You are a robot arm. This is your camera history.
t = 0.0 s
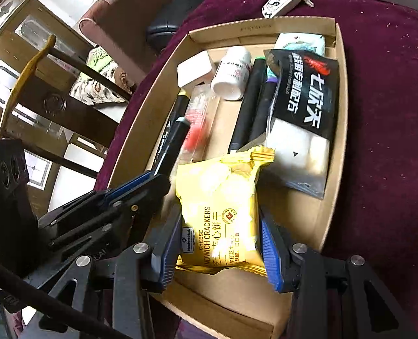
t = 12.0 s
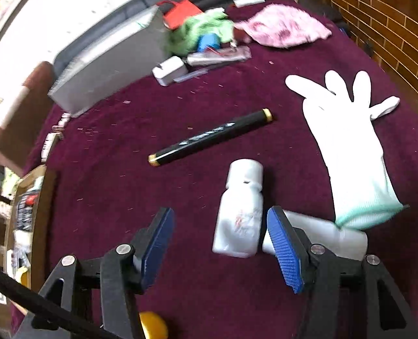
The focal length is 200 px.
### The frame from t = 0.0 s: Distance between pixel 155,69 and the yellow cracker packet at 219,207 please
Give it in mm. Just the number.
274

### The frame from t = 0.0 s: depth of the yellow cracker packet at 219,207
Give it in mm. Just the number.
103

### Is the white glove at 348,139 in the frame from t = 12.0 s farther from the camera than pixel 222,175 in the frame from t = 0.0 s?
Yes.

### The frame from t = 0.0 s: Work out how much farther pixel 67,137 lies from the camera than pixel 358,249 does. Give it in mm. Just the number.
1089

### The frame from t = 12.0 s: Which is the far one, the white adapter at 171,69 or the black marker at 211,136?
white adapter

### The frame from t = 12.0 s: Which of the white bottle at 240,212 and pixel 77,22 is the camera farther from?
pixel 77,22

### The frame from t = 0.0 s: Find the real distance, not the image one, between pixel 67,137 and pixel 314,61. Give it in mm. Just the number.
1570

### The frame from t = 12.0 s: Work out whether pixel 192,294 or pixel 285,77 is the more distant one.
pixel 285,77

